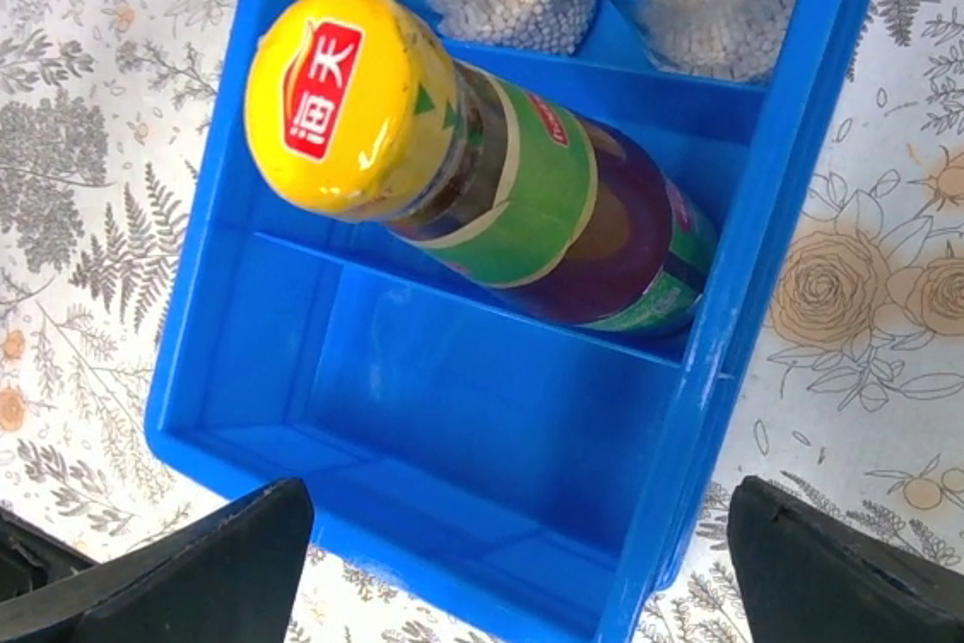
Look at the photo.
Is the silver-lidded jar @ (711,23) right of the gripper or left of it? right
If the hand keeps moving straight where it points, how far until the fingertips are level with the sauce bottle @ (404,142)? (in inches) Roughly 0.5in ahead of the tips.
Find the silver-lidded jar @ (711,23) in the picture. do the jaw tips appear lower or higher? The jaw tips are lower in the picture.
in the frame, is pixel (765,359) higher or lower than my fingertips Pixel (765,359) is higher in the frame.
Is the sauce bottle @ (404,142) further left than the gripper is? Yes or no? Yes
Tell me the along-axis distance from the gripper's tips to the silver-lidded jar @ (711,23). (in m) It's 0.129m.
